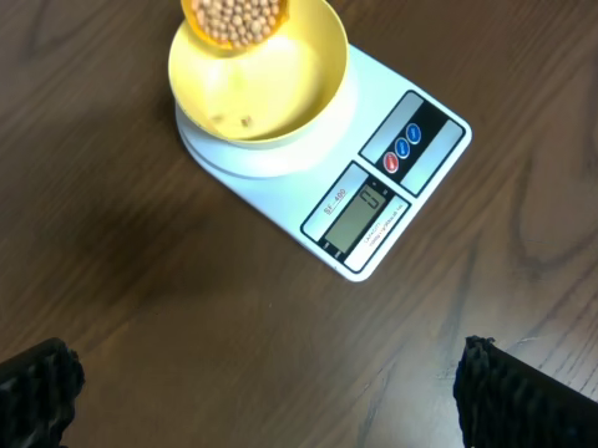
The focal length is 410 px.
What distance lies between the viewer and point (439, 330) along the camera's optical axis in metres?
0.301

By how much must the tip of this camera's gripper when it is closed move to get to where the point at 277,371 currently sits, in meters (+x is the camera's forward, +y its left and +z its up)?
(0.204, 0.009, -0.076)

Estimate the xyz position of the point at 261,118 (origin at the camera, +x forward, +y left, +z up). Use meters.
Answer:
(0.298, 0.029, 0.078)

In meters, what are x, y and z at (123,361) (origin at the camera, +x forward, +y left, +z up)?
(0.304, 0.136, -0.107)

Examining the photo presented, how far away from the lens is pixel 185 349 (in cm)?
30.5

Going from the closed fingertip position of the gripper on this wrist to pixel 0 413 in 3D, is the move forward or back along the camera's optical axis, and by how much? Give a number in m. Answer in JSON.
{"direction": "back", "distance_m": 0.029}

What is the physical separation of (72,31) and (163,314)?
0.286 meters

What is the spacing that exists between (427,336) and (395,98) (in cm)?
18.1

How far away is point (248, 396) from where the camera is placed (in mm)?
296

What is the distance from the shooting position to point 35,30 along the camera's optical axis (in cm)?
37.4

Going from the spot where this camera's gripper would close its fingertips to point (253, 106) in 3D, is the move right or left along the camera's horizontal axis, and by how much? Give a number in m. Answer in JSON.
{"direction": "left", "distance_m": 0.026}

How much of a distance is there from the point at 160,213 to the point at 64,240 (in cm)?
8.6

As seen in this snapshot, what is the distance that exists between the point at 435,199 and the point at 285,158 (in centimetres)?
12.2

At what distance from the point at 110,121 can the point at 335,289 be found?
0.245m

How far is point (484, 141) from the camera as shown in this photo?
1.084 feet

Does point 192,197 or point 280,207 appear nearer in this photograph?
point 280,207

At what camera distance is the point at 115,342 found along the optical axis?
1.010 feet

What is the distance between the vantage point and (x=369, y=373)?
0.972 ft

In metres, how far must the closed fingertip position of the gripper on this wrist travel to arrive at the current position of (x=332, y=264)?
0.205

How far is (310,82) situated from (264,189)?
0.086 metres

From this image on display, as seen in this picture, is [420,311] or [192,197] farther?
[192,197]

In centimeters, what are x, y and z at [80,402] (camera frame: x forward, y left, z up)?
(29.9, 16.9, -13.8)

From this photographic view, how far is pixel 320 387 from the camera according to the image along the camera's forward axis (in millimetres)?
296

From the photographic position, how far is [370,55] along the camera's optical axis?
1.153 feet

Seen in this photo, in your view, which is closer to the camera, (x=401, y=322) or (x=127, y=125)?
(x=401, y=322)
